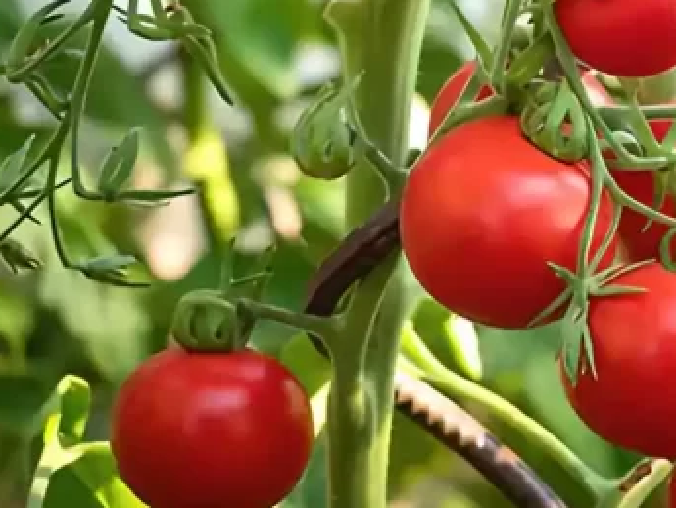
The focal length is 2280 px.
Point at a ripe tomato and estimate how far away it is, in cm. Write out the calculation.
Location: (494, 222)
Edge pixels: (479, 120), (512, 326)
Size in pixels = √((512 - 479)² + (326 - 120)²) = 209 px
Real size ≈ 5.9 cm
Depth = focal length × real size / size in pixels = 2280 × 5.9 / 209 = 64.4 cm
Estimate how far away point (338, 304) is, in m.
0.776
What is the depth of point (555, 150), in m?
0.646
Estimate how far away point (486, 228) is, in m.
0.636
